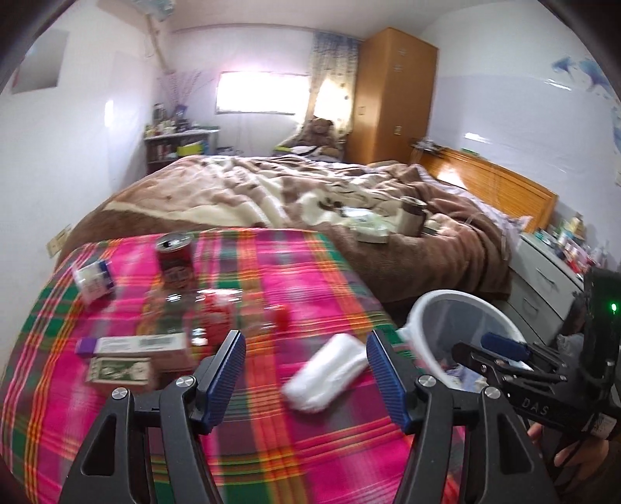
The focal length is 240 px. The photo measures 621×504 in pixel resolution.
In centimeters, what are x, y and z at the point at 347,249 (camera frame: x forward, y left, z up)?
(62.1, -10.1, 5.9)

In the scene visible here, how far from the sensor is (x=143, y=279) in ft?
0.985

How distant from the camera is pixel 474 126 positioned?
1.241m

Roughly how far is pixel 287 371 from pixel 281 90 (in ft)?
9.036

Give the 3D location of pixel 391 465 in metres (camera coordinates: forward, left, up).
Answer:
(0.145, -0.071, -0.165)

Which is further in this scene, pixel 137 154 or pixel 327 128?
pixel 327 128

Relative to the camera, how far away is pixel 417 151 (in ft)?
5.463

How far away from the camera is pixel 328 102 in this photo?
6.905 feet

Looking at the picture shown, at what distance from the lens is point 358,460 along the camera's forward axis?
0.150 metres

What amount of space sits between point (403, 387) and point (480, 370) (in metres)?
0.110

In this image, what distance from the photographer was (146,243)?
0.376 metres

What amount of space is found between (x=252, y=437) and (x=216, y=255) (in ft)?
0.956

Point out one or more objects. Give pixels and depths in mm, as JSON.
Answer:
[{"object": "plaid table", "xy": [272, 446], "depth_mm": 158}]

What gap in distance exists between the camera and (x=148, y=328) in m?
0.235

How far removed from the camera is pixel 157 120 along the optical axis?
1714 millimetres

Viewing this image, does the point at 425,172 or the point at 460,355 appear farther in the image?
the point at 425,172

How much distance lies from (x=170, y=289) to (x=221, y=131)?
8.441 ft

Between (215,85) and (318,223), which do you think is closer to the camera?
(318,223)
